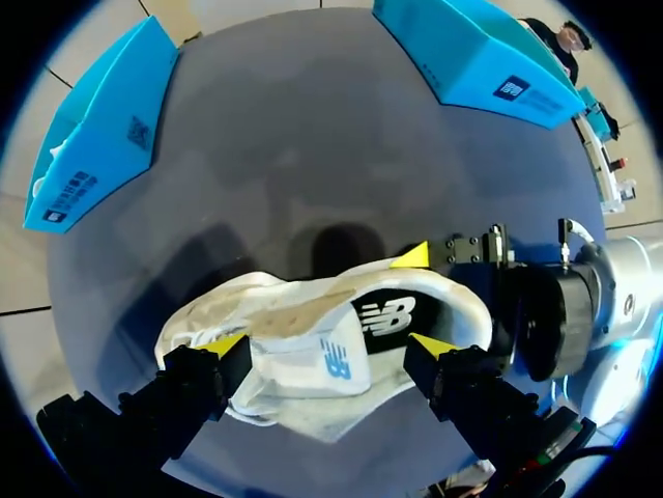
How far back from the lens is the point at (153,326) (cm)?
20.3 centimeters
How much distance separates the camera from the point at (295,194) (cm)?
21.3 centimeters
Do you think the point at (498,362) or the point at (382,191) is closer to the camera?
the point at (498,362)
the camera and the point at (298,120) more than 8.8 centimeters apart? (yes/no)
yes
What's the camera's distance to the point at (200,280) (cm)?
20.7 centimeters
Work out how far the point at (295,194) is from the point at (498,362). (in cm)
21.0 centimeters
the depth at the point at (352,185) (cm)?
21.5 centimeters
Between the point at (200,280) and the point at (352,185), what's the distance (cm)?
19.1 centimeters
